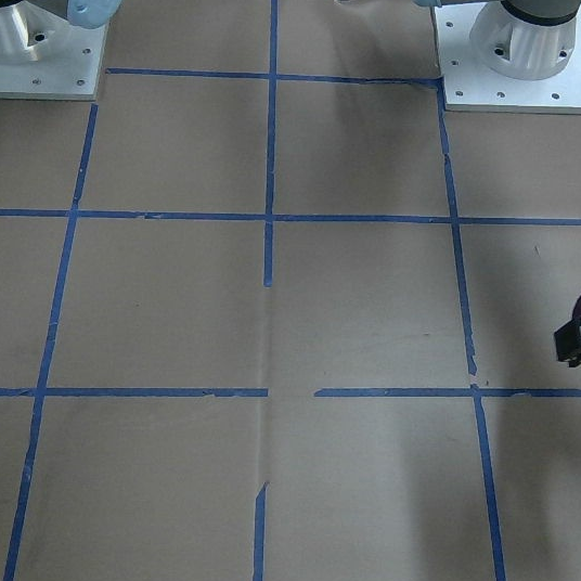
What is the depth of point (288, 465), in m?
0.81
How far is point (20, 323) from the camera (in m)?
0.88
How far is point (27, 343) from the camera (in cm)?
87.0
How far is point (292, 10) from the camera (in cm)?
116.0
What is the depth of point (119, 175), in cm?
99.2
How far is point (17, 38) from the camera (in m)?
1.04
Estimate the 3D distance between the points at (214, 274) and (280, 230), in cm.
10.2
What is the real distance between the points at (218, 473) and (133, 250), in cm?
30.3
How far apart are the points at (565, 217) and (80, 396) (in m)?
0.64
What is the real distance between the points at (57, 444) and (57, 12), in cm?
51.0
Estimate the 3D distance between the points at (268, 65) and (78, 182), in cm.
32.3
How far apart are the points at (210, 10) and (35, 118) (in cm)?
31.7
